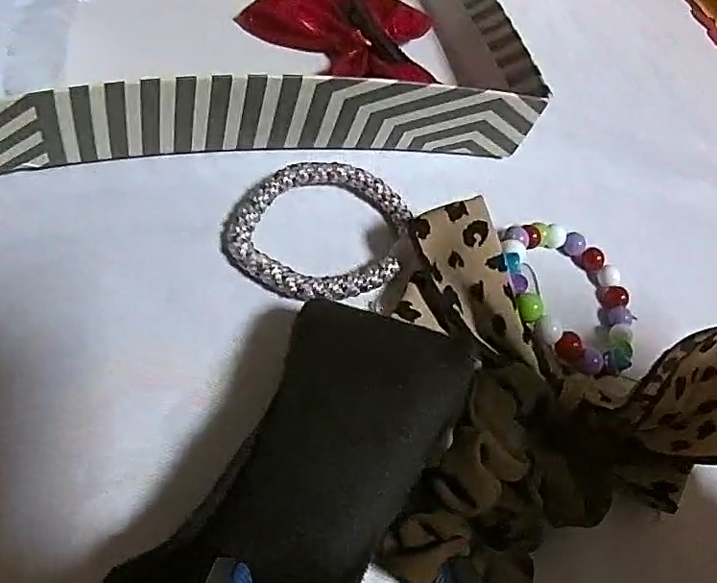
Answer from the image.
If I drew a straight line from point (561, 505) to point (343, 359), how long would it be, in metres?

about 0.073 meters

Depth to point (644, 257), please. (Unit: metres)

about 0.241 meters

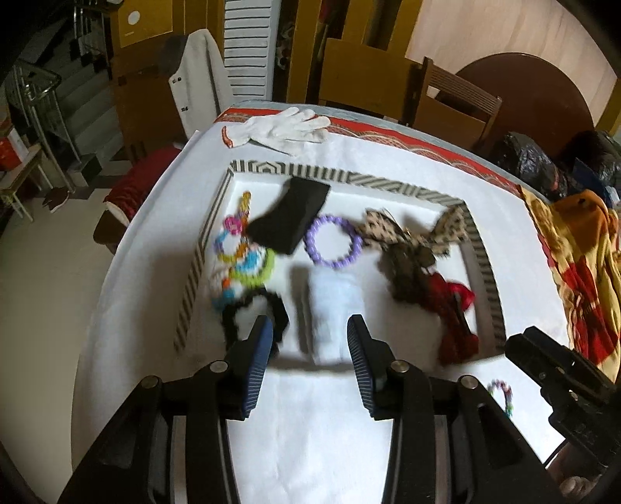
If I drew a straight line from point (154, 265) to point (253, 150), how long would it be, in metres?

about 0.226 meters

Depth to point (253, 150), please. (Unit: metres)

about 0.335 meters

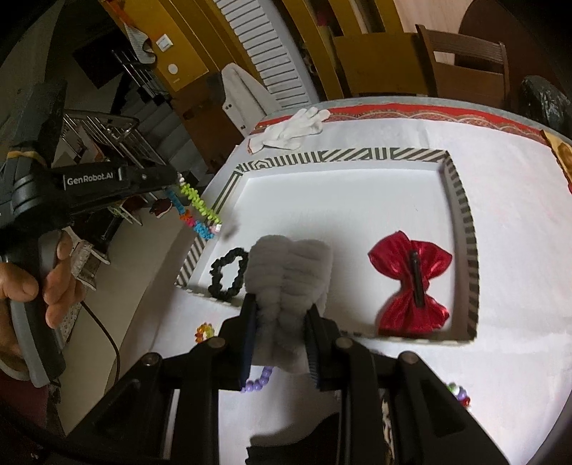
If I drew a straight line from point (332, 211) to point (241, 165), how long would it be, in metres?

about 0.184 meters

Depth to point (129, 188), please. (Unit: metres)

about 0.124 meters

